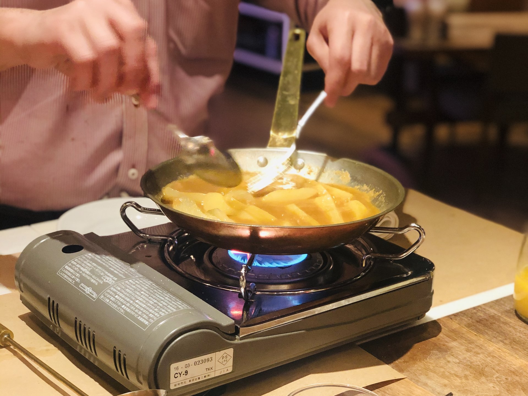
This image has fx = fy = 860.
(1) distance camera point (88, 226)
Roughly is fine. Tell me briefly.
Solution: Roughly 38 inches from the viewpoint.
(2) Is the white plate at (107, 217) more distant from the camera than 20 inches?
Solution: Yes
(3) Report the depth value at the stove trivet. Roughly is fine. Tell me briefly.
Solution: Close to 29 inches.
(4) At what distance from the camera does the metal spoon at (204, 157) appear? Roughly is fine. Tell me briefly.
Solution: About 35 inches.
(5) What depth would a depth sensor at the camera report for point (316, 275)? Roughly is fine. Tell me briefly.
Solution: I'd estimate 31 inches.
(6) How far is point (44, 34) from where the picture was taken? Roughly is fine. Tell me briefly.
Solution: Point (44, 34) sits about 31 inches away.
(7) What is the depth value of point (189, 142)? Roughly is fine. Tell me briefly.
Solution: It's 35 inches away.
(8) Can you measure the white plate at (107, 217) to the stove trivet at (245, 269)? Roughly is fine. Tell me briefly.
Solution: That's roughly 12 inches.
